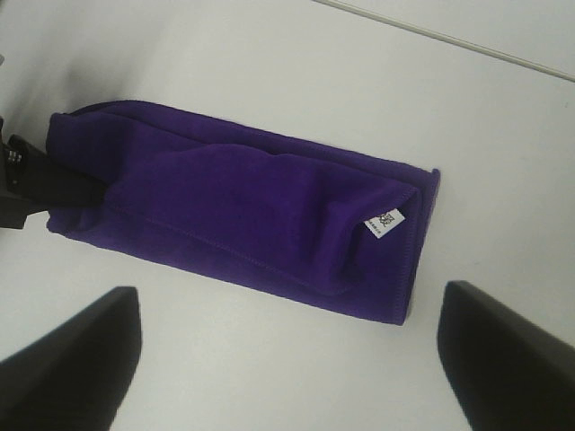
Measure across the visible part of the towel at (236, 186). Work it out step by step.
Physical span: about 12.2 cm
Edge pixels: (215, 278), (250, 127)
Span in the image = sqrt((250 - 215)^2 + (278 - 127)^2) = 155 px
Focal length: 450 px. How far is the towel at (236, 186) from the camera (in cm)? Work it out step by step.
Depth = focal length * physical span / span in the image = 450 * 12.2 / 155 = 35.4 cm
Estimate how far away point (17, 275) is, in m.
0.390
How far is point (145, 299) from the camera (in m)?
0.363
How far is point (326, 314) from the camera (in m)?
0.331
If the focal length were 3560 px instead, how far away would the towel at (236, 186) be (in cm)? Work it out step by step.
Depth = focal length * physical span / span in the image = 3560 * 12.2 / 155 = 280.2 cm
